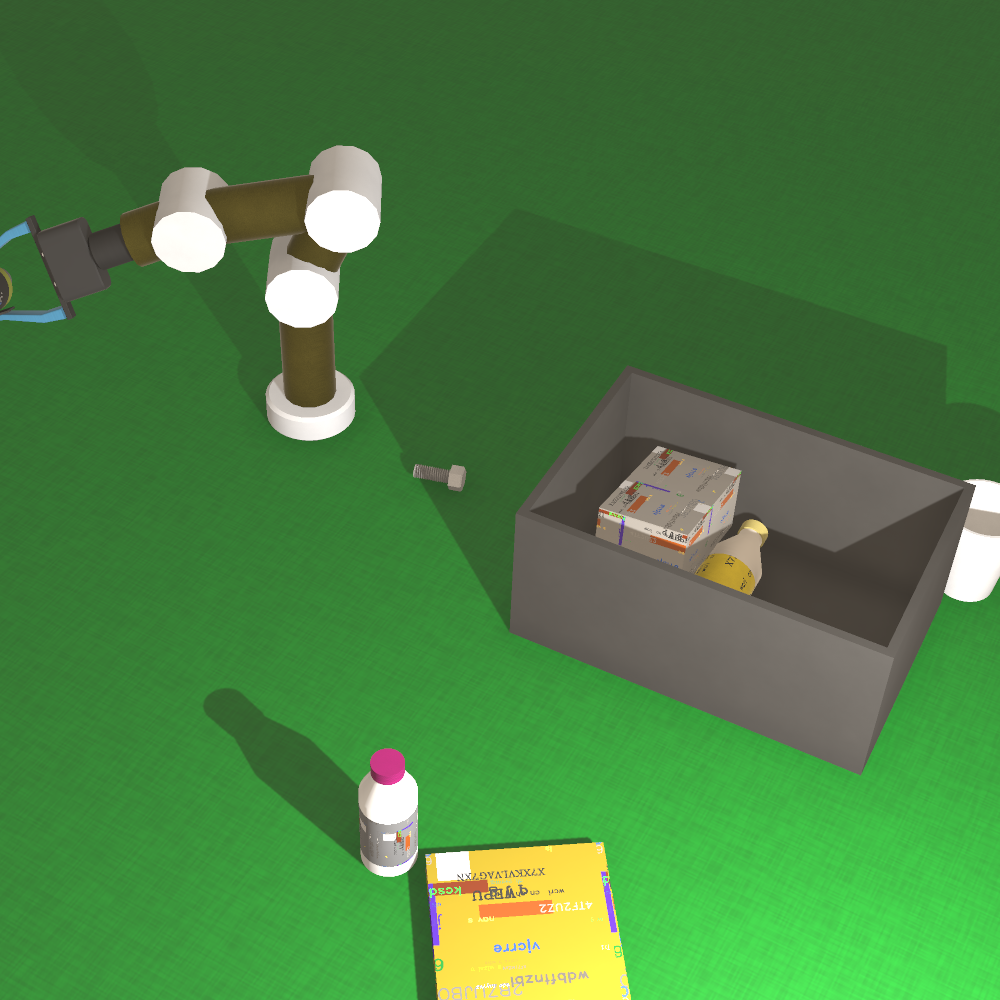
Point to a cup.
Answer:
[977, 549]

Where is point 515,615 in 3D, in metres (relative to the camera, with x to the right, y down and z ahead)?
(0.016, 0.118, 1.773)

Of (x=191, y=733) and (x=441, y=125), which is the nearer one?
(x=191, y=733)

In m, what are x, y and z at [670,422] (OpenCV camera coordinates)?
(0.182, -0.083, 1.856)

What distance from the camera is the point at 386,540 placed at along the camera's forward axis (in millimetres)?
1886

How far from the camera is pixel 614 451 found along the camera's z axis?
188.3 centimetres

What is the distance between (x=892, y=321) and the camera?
86.52 inches

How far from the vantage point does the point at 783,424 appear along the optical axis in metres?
1.785

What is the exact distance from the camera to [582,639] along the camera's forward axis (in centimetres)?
174.6

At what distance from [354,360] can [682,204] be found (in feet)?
1.814

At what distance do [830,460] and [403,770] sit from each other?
57.7 centimetres

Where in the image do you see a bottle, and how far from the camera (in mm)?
[388,815], 1511 mm

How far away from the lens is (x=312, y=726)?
1.696 meters

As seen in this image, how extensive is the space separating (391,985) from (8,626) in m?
0.575

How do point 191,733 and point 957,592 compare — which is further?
point 957,592

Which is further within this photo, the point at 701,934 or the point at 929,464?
the point at 929,464

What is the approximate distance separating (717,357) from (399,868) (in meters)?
0.838

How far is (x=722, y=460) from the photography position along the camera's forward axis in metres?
1.854

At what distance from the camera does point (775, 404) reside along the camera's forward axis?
81.59 inches
